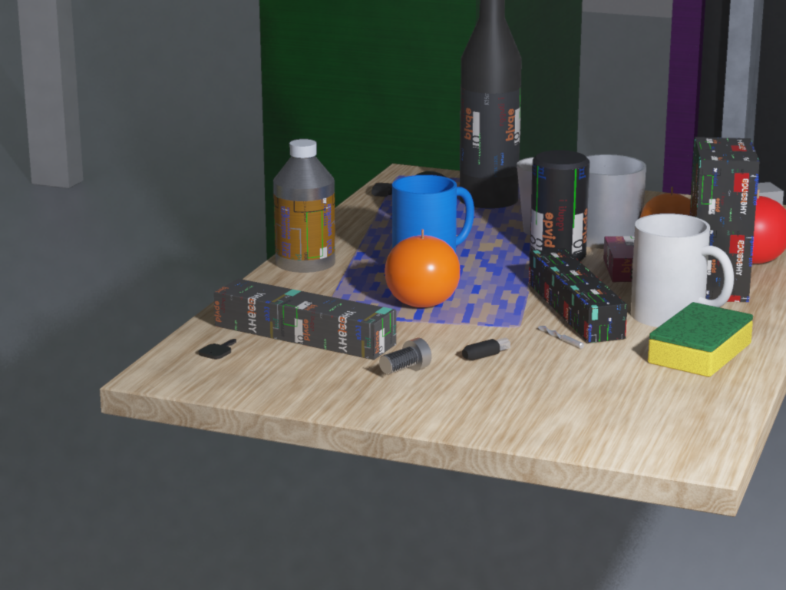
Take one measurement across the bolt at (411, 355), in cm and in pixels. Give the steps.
Real size ≈ 5.3 cm
Edges: (380, 366), (430, 349)
Apparent size = √((430 - 380)² + (366 - 349)²) = 53 px
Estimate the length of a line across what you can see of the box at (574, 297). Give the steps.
Real size ≈ 5.6 cm
Edges: (559, 314), (594, 276)
Apparent size = √((594 - 559)² + (314 - 276)²) = 52 px
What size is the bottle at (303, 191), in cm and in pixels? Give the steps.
Real size ≈ 15.2 cm
Edges: (302, 139), (305, 272)
Apparent size = √((305 - 302)² + (272 - 139)²) = 133 px
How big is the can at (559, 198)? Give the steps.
Real size ≈ 11.3 cm
Edges: (557, 248), (561, 150)
Apparent size = √((561 - 557)² + (248 - 150)²) = 98 px
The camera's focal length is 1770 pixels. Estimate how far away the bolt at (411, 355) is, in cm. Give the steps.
Depth = focal length · real size / apparent size = 1770 · 5.3 / 53 = 177.0 cm
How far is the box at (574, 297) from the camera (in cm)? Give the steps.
Depth = focal length · real size / apparent size = 1770 · 5.6 / 52 = 190.6 cm
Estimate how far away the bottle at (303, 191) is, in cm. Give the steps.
Depth = focal length · real size / apparent size = 1770 · 15.2 / 133 = 202.3 cm
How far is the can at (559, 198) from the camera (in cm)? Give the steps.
Depth = focal length · real size / apparent size = 1770 · 11.3 / 98 = 204.1 cm
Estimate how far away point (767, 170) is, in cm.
334.2
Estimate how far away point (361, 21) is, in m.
3.553
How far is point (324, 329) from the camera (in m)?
1.813
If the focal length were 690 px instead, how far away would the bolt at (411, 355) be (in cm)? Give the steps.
Depth = focal length · real size / apparent size = 690 · 5.3 / 53 = 69.0 cm
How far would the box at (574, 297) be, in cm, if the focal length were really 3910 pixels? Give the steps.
Depth = focal length · real size / apparent size = 3910 · 5.6 / 52 = 421.1 cm
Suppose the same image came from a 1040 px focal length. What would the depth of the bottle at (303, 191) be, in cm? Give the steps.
Depth = focal length · real size / apparent size = 1040 · 15.2 / 133 = 118.9 cm
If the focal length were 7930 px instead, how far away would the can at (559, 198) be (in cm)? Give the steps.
Depth = focal length · real size / apparent size = 7930 · 11.3 / 98 = 914.4 cm
